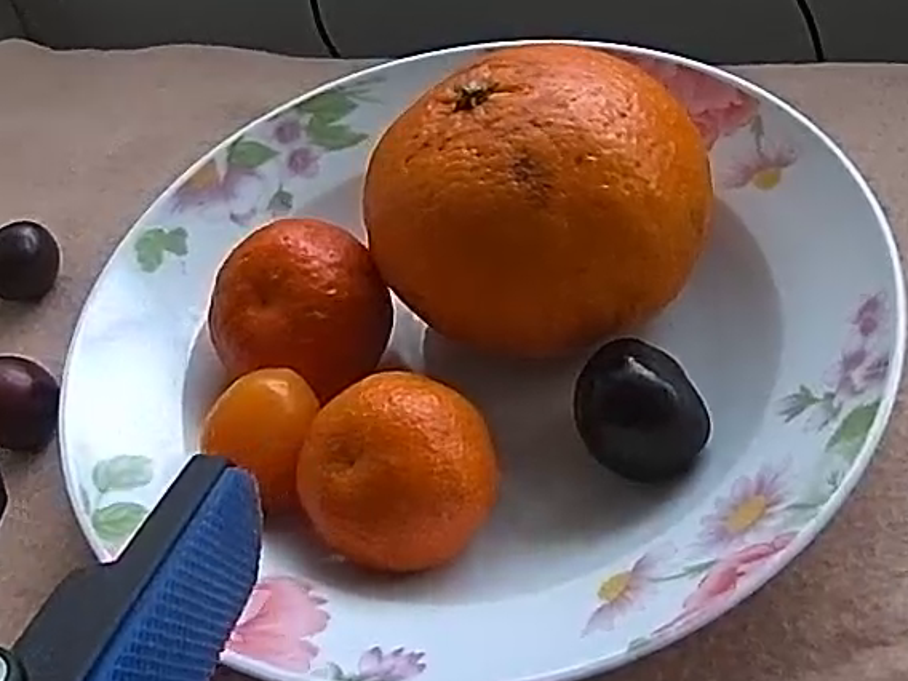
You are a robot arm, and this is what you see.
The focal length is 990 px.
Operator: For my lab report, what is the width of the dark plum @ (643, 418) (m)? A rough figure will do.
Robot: 0.03 m
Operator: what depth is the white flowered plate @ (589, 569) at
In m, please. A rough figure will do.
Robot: 0.16 m
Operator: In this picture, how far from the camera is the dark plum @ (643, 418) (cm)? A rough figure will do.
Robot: 18 cm
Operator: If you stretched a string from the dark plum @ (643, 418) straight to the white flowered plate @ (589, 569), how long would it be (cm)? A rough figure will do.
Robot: 3 cm
